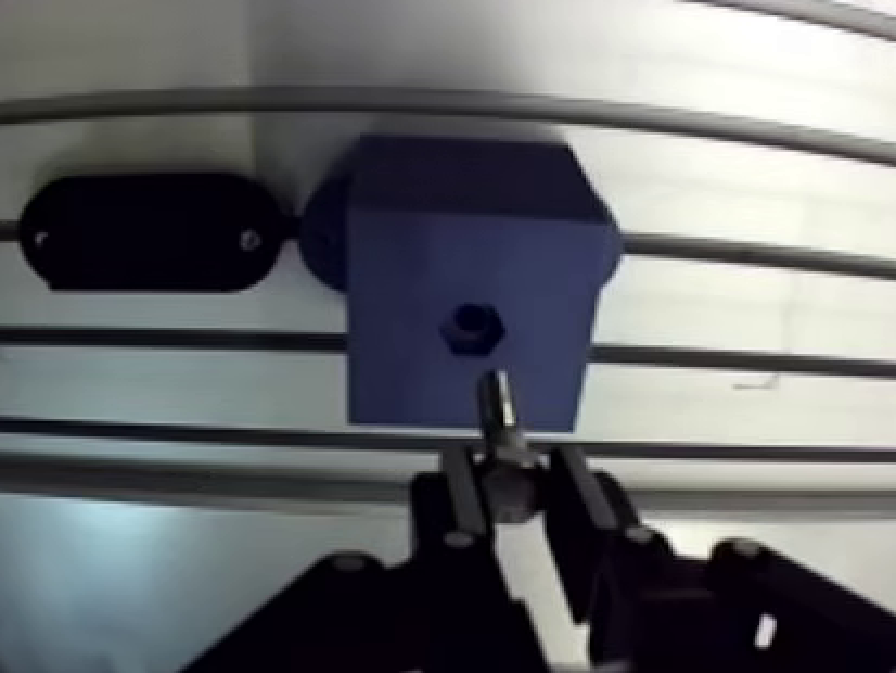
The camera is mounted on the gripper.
**Jaw opening for the black oval holder seen at (148, 229) in centimetres?**
4.5 centimetres

**what depth is the black oval holder seen at (148, 229) at
Use centimetres.**
29.4 centimetres

**What distance separates the black oval holder seen at (148, 229) from the blue block seen at (474, 276) in centimetres?**
12.7 centimetres

